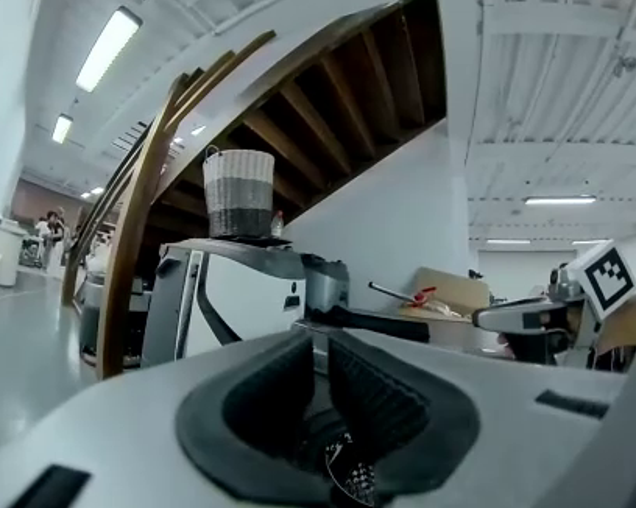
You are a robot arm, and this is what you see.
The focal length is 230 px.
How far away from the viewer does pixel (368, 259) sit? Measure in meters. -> approximately 2.023 m
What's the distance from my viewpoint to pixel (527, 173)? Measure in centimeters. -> approximately 251.8 cm
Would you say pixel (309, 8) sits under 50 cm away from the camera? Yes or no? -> no
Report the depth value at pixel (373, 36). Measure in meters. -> approximately 1.000 m
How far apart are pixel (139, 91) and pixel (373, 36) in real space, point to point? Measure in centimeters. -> approximately 235.1 cm
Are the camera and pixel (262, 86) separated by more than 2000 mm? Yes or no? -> no
